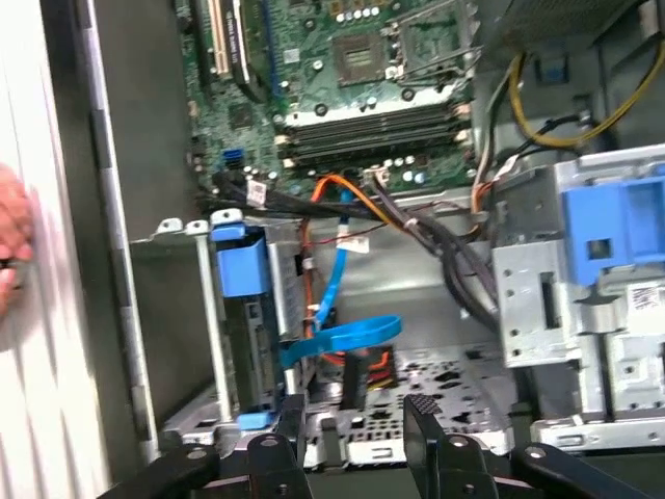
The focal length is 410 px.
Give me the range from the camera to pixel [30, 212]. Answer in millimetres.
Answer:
approximately 420 mm
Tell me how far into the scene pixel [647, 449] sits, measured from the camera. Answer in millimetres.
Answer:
approximately 194 mm
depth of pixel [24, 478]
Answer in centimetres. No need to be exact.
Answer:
approximately 43 cm
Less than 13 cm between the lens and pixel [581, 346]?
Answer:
no
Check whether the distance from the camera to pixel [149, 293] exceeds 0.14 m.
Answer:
yes
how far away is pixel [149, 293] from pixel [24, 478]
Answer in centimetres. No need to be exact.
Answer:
approximately 33 cm
